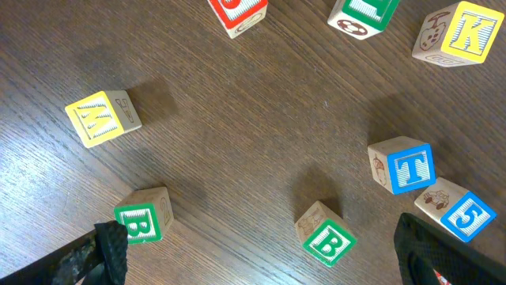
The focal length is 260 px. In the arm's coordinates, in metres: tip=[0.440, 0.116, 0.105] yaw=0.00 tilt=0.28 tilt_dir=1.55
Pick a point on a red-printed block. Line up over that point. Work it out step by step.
Red-printed block: pixel (241, 13)
Going straight down, the gripper lands at: (251, 160)
Offset right in the image ≈ -0.007 m
Offset up in the image ≈ 0.100 m
Image right, in the arm's axes = (cos(yaw), sin(yaw)) = (cos(0.00), sin(0.00)) = (1.000, 0.000)
Image up, in the arm's axes = (-sin(yaw), cos(yaw)) = (0.000, 1.000)
Move = offset right × image right + offset up × image up = -0.007 × (1.000, 0.000) + 0.100 × (0.000, 1.000) = (-0.007, 0.100) m
Target = tip + move = (0.440, 0.116) + (-0.007, 0.100) = (0.433, 0.216) m
Length of the move = √((-0.007)² + 0.100²) = 0.100 m
Lined up before moving (within 0.02 m)? 0.100 ≥ 0.02, so no
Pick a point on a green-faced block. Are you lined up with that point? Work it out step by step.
Green-faced block: pixel (143, 212)
Going straight down, the gripper lands at: (251, 160)
Offset right in the image ≈ -0.077 m
Offset up in the image ≈ -0.032 m
Image right, in the arm's axes = (cos(yaw), sin(yaw)) = (cos(0.00), sin(0.00)) = (1.000, 0.000)
Image up, in the arm's axes = (-sin(yaw), cos(yaw)) = (0.000, 1.000)
Move = offset right × image right + offset up × image up = -0.077 × (1.000, 0.000) + (-0.032) × (0.000, 1.000) = (-0.077, -0.032) m
Target = tip + move = (0.440, 0.116) + (-0.077, -0.032) = (0.363, 0.084) m
Length of the move = √((-0.077)² + (-0.032)²) = 0.083 m
Lined up (within 0.02 m)? 0.083 ≥ 0.02, so no
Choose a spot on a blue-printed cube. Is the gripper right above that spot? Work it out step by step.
Blue-printed cube: pixel (403, 169)
Going straight down, the gripper lands at: (251, 160)
Offset right in the image ≈ 0.104 m
Offset up in the image ≈ 0.002 m
Image right, in the arm's axes = (cos(yaw), sin(yaw)) = (cos(0.00), sin(0.00)) = (1.000, 0.000)
Image up, in the arm's axes = (-sin(yaw), cos(yaw)) = (0.000, 1.000)
Move = offset right × image right + offset up × image up = 0.104 × (1.000, 0.000) + 0.002 × (0.000, 1.000) = (0.104, 0.002) m
Target = tip + move = (0.440, 0.116) + (0.104, 0.002) = (0.544, 0.118) m
Length of the move = √(0.104² + 0.002²) = 0.104 m
Lined up (within 0.02 m)? 0.104 ≥ 0.02, so no
